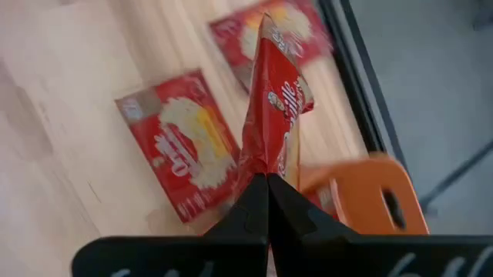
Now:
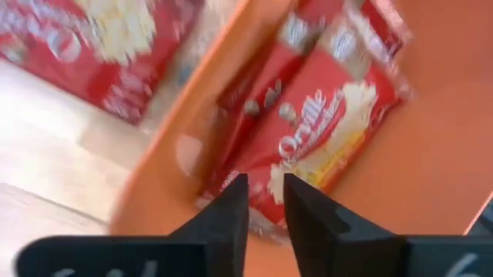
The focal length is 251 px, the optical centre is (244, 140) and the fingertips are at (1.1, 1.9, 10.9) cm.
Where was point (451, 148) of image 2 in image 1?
out of view
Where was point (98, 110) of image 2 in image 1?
[173, 210]
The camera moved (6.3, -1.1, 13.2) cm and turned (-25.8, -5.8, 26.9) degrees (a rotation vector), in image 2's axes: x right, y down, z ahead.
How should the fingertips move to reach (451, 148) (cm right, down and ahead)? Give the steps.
In image 1: out of view, so can't triangulate
Depth by eye ≈ 18.7 cm
Right of the camera ≈ 15.7 cm
Down from the camera ≈ 0.6 cm
Offset = (right, down, depth) - fingertips = (15.7, 0.6, 18.7) - (1.1, 1.9, 10.9) = (14.6, -1.3, 7.8) cm
Is that point where the fingertips would close? no
